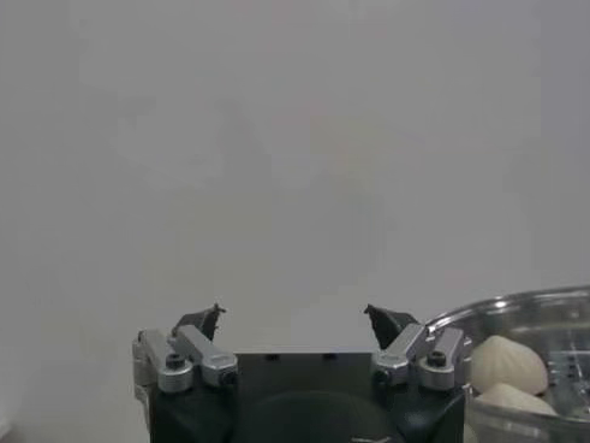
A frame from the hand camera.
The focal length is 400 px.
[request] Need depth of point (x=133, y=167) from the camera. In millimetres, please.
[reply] 644 millimetres.
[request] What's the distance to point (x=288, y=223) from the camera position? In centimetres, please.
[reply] 67.7 centimetres.
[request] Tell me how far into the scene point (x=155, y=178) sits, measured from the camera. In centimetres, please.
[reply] 64.9 centimetres.
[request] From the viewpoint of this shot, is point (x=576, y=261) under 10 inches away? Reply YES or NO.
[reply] NO.
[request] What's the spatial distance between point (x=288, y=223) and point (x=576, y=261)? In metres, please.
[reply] 0.522 metres.
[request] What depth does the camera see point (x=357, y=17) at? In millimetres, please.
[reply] 669 millimetres.
